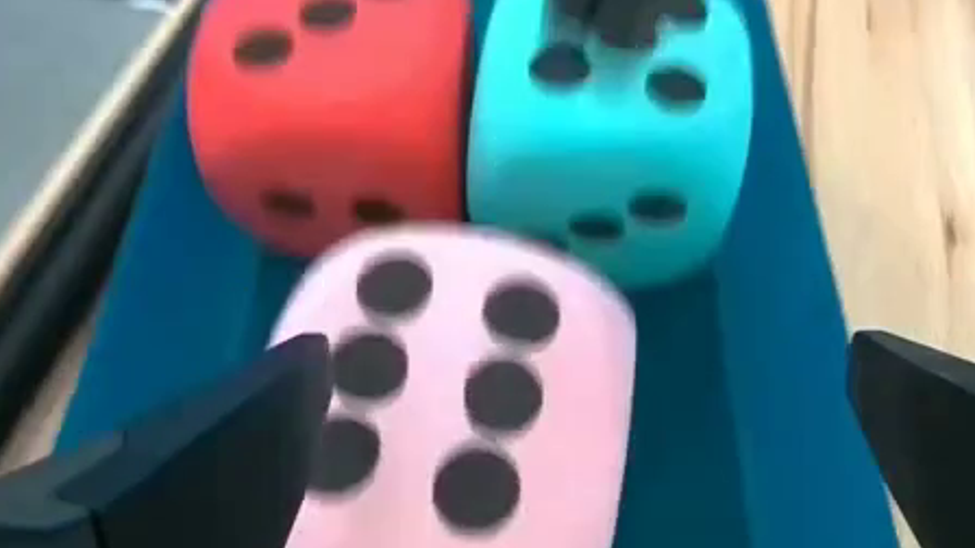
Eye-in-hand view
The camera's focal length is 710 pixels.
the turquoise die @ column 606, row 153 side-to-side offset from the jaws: right: 0.9 cm
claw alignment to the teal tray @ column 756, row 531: right: 5.6 cm and down: 9.9 cm
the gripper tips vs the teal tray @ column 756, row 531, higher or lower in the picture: higher
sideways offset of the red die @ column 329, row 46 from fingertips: left: 6.8 cm
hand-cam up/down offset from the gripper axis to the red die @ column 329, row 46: up: 3.8 cm
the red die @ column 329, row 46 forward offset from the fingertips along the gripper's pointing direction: 10.7 cm
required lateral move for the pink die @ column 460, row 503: left
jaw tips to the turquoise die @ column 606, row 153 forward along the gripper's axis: 9.1 cm
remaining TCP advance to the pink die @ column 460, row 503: 1.4 cm
